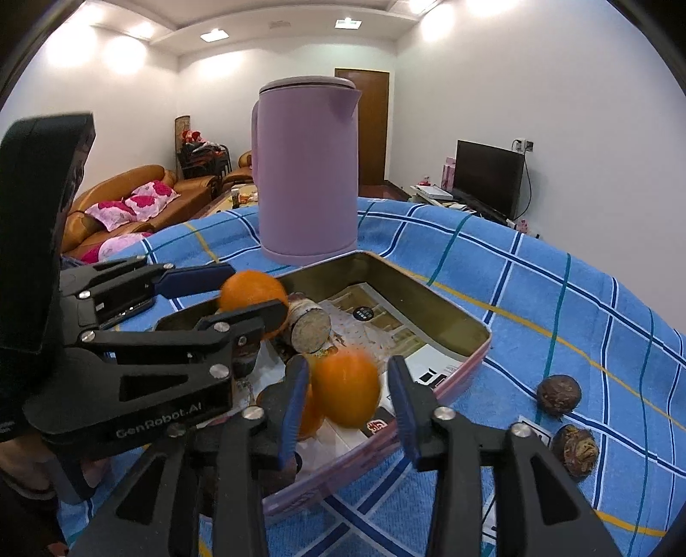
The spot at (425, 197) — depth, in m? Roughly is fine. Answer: 2.06 m
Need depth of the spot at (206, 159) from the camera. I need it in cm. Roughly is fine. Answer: 305 cm
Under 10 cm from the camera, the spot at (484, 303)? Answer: no
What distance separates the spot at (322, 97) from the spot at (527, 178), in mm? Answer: 1660 mm
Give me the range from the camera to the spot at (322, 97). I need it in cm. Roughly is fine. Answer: 22 cm
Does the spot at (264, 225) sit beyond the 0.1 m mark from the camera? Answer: yes
